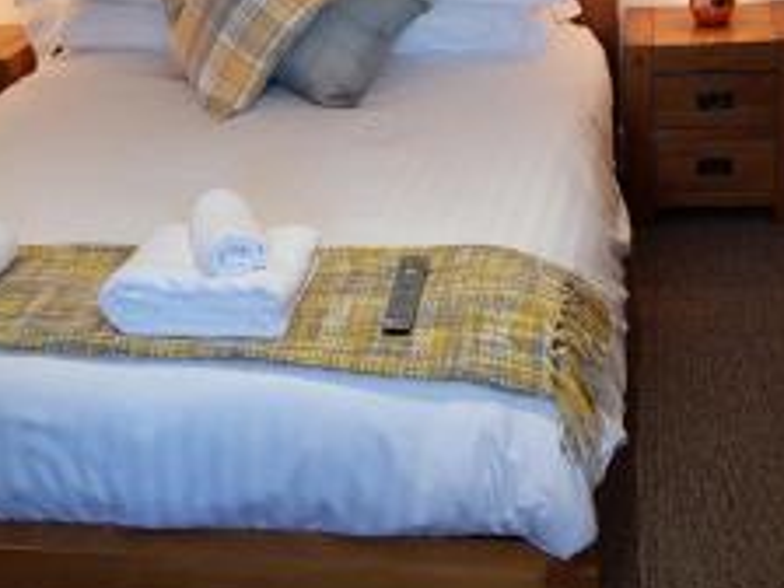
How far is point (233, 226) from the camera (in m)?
2.203
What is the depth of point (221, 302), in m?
2.172
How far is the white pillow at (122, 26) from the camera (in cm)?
360.9
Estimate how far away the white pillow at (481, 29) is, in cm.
341.4
